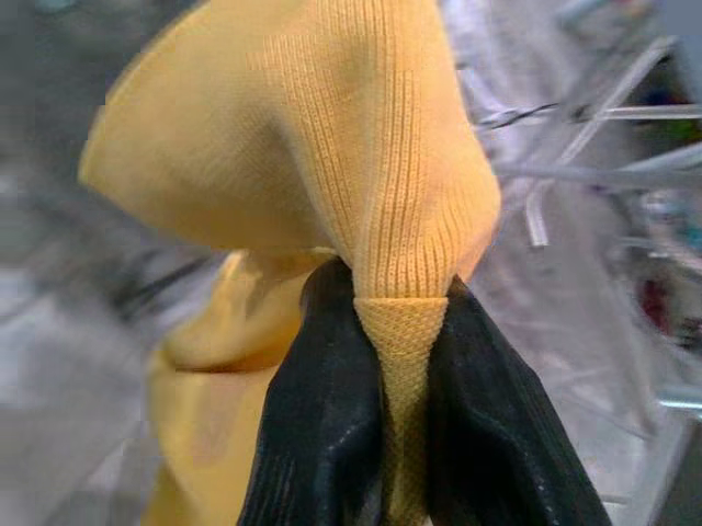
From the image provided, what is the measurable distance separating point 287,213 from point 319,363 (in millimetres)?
42

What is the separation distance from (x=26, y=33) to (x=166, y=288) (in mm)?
547

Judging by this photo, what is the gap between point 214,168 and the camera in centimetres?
9.5

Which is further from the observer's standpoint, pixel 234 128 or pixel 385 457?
pixel 234 128

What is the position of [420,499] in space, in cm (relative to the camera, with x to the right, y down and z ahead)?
(1.0, 3.6, 6.5)

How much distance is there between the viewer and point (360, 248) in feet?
0.219

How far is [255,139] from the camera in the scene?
8.4 cm

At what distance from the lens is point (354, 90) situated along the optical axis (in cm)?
6.9

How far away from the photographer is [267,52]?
0.253ft

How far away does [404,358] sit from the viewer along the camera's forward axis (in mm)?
63

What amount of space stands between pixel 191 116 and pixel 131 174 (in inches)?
1.27

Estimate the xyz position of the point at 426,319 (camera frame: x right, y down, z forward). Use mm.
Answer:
(11, 9, 63)

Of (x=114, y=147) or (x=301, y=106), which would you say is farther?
(x=114, y=147)

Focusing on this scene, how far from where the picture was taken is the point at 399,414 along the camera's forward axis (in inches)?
2.53

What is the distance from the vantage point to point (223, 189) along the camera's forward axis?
0.098 m

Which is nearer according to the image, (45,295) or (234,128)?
(234,128)

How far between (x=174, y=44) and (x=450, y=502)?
0.101 metres

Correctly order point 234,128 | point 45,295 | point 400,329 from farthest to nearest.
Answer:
point 45,295 > point 234,128 > point 400,329

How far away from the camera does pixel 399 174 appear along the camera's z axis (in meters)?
0.065

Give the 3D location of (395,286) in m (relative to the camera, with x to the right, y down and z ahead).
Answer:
(0.006, 0.004, 0.064)

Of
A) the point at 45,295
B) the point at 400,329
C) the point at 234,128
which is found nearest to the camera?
the point at 400,329

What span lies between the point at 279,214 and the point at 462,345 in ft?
0.168
